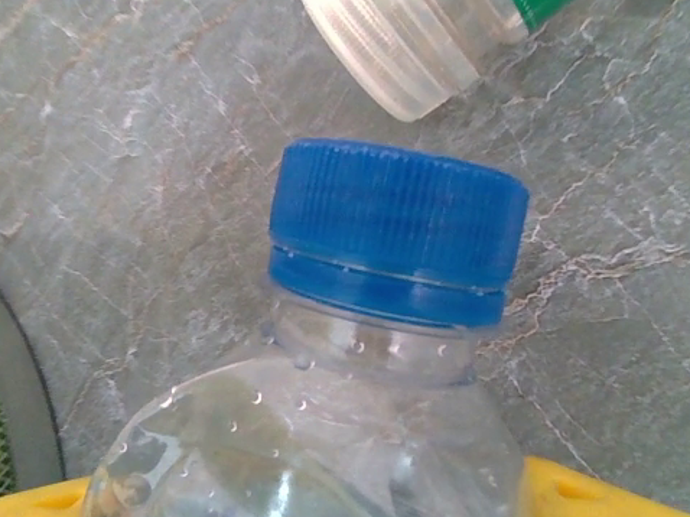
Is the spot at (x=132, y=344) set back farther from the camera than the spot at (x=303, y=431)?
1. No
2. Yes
2

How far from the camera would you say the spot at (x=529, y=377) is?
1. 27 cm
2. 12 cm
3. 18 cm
2

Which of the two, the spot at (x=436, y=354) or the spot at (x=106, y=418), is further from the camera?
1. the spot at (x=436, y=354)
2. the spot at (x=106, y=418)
2

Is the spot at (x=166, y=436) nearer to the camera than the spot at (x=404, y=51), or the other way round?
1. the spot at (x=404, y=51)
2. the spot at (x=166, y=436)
2

